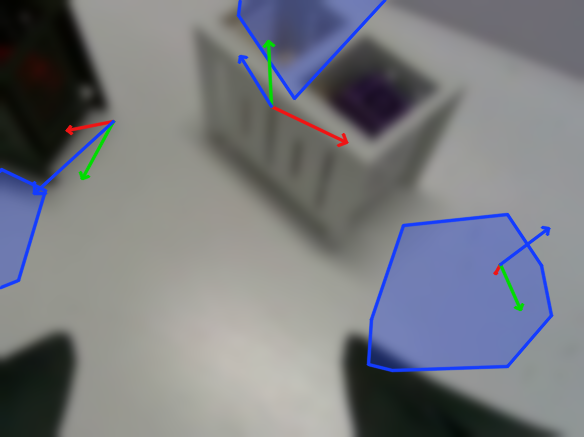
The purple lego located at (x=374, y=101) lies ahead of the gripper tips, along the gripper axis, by 28.3 centimeters.
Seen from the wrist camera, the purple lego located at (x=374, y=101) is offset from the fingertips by 11.8 centimeters to the right.
